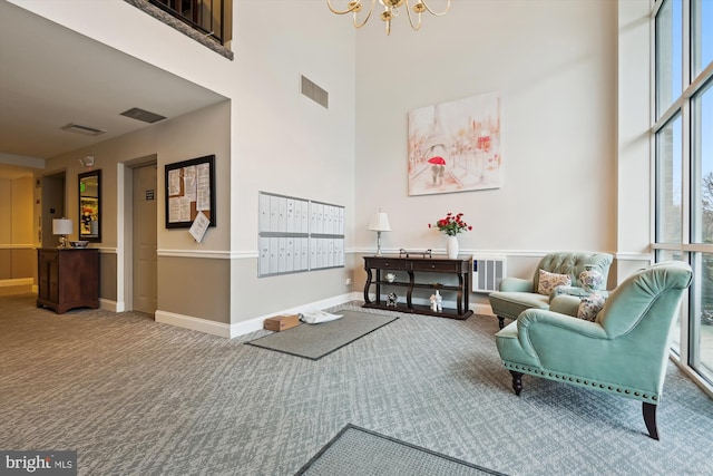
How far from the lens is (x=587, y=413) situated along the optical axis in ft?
6.34

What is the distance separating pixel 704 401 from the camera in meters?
2.08

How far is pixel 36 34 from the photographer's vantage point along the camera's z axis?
229 cm

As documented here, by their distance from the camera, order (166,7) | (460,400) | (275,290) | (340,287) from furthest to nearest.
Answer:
(340,287)
(275,290)
(166,7)
(460,400)

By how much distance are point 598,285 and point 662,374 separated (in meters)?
0.64

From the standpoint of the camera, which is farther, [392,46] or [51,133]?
[392,46]

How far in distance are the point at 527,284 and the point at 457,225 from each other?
1.17 metres

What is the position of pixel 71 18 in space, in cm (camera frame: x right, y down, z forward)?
(-194, -150, 225)

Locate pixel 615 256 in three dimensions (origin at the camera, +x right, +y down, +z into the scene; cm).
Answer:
(290, 21, 369)

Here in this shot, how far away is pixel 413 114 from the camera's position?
16.6 feet

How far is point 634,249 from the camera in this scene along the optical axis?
3.58m

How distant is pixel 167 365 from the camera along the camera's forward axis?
2.67 m

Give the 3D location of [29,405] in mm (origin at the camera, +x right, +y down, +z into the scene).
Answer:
(-1996, 1020, 2014)

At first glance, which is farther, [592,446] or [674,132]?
[674,132]

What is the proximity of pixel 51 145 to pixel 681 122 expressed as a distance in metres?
7.58

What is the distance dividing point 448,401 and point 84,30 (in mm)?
3519

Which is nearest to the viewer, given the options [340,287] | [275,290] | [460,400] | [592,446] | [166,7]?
[592,446]

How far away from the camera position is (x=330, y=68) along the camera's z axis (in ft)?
16.5

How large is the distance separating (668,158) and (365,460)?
385 centimetres

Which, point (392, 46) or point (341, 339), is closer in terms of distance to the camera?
point (341, 339)

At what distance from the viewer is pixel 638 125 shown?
3557 mm

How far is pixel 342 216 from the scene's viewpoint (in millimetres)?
5320

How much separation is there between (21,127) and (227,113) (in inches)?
116
